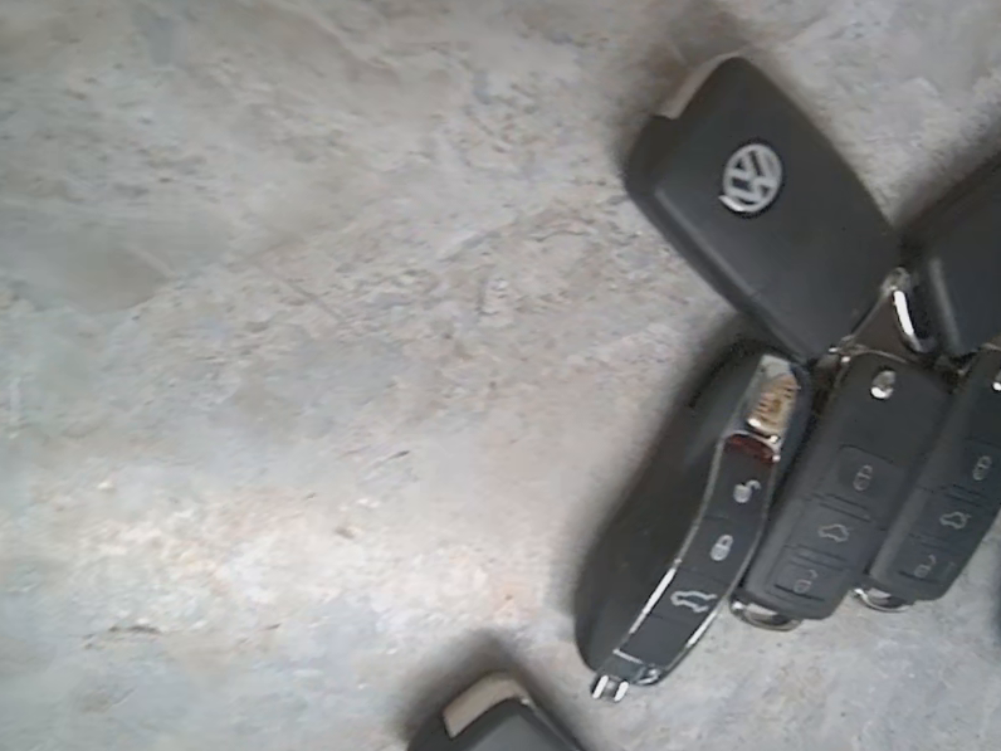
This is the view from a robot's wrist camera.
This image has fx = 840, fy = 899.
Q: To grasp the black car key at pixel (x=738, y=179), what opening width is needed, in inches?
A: That'd be about 1.3 inches.
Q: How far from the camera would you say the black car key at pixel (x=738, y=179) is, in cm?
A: Maybe 15.7 centimetres.
